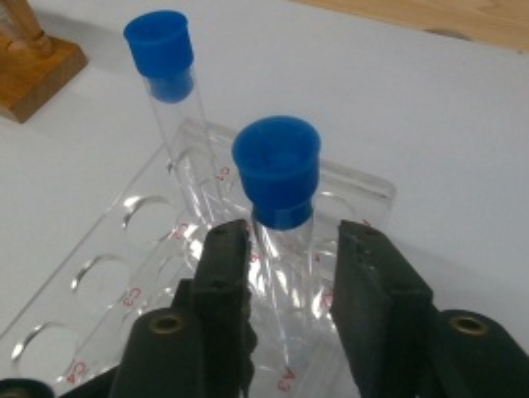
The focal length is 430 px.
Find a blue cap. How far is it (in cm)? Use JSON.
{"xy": [277, 142], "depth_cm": 6.6}
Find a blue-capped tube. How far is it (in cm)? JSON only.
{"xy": [157, 34], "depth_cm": 10.5}
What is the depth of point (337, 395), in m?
0.165
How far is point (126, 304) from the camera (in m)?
0.196
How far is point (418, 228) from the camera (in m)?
0.199
